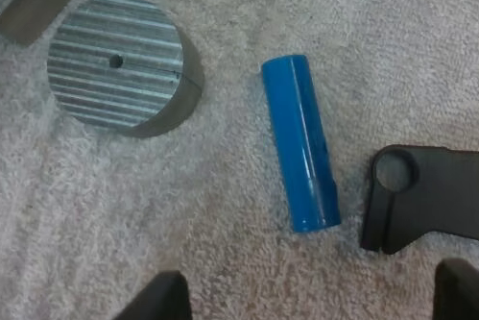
Is the width of the ribbed metal disc above 0.07 metres? Write 1 for yes and 0 for no.
0
What distance separates the ribbed metal disc from the camera?
0.205 metres
Can you estimate how far the ribbed metal disc seen at x=114, y=74 is from the black bracket seen at x=462, y=199?
0.129 metres
What's the camera depth reading for the black bracket?
0.206 metres
